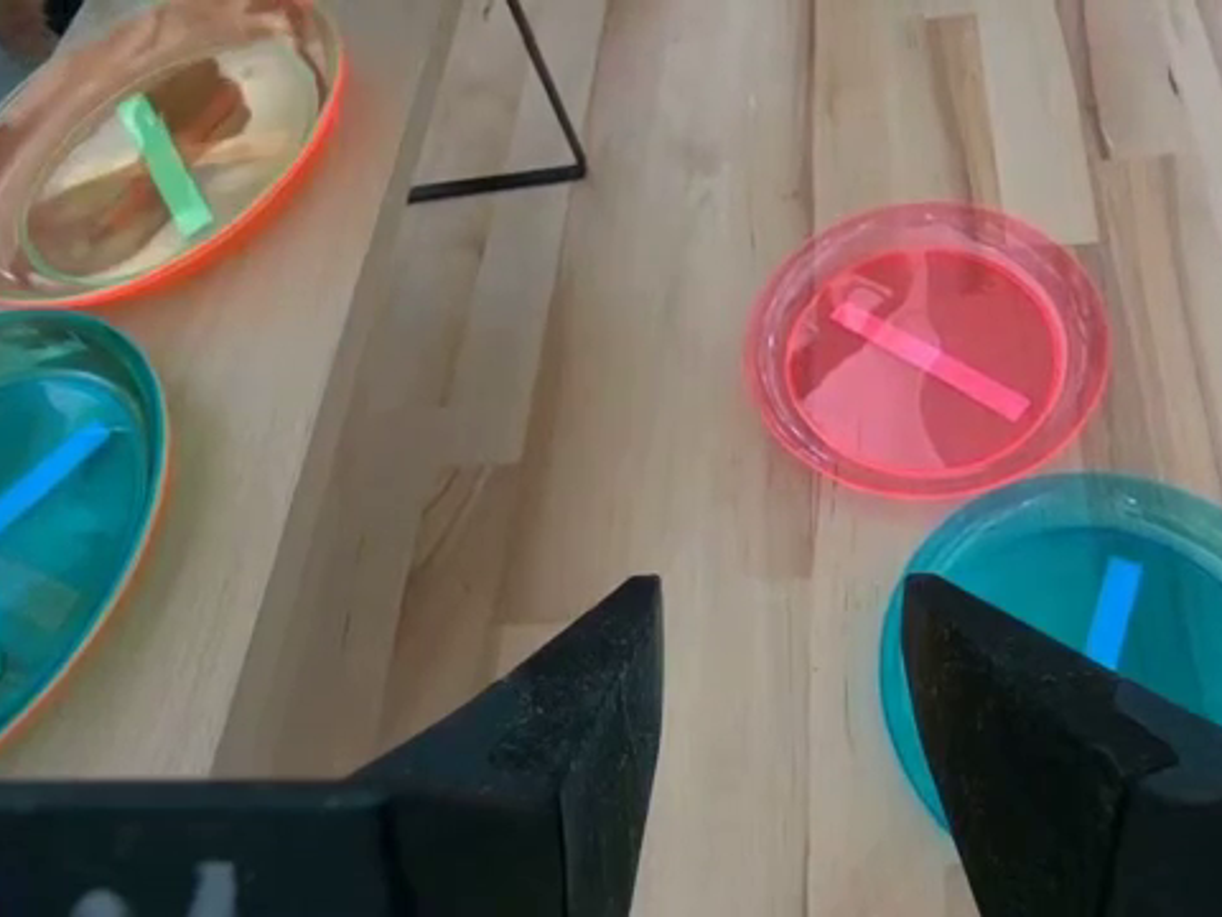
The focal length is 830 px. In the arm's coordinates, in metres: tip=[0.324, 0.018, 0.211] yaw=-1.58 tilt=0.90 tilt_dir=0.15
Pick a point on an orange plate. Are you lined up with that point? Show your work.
Orange plate: at (62, 238)
Spot straight below the gripper: (869, 815)
Error right in the image ≈ -0.266 m
Error up in the image ≈ 0.181 m
Image right, in the arm's axes = (cos(yaw), sin(yaw)) = (cos(-1.58), sin(-1.58)) = (-0.009, -1.000)
Image up, in the arm's axes = (-sin(yaw), cos(yaw)) = (1.000, -0.009)
Move = error right × image right + error up × image up = -0.266 × (-0.009, -1.000) + 0.181 × (1.000, -0.009) = (0.183, 0.264) m
New position = tip + move = (0.324, 0.018) + (0.183, 0.264) = (0.507, 0.282) m
Length of the move = √(0.183² + 0.264²) = 0.321 m
Lined up (within 0.02 m)? 0.321 ≥ 0.02, so no
